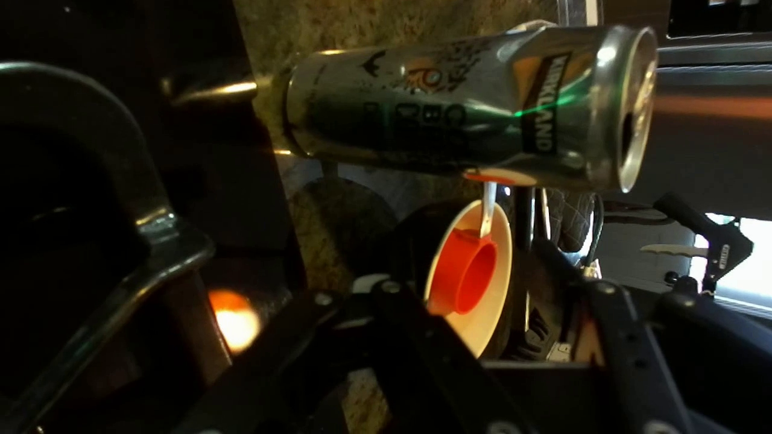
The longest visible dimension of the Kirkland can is 0.166 metres.
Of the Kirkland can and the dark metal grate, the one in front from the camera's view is the dark metal grate.
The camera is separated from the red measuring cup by 0.267 metres.
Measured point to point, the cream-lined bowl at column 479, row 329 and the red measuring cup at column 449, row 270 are 0.062 metres apart.
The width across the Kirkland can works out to 0.054 metres.
